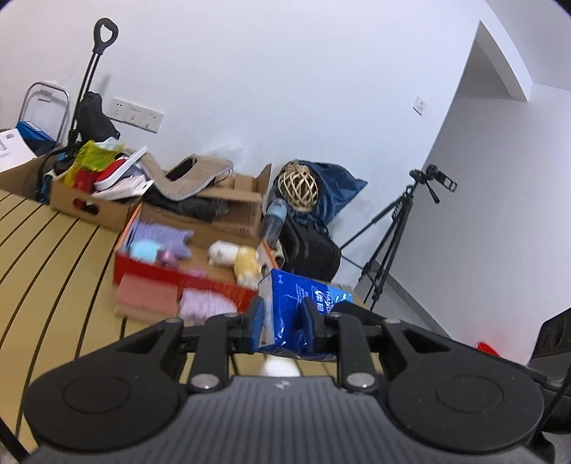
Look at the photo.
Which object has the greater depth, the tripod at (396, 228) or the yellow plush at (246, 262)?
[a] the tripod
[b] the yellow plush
a

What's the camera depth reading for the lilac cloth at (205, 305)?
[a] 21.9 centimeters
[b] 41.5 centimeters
b

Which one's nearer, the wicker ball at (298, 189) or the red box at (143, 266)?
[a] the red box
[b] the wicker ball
a

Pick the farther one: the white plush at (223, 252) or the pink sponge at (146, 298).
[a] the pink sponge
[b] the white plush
b

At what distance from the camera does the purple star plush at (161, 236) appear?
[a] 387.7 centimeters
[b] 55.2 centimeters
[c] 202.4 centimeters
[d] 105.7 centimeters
b

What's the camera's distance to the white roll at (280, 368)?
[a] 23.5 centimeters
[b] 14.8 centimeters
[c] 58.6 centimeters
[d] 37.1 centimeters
d

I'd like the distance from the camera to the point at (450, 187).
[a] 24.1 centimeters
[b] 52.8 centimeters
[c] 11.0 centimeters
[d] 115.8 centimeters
d

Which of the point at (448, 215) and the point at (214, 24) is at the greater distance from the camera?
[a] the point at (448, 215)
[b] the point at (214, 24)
a

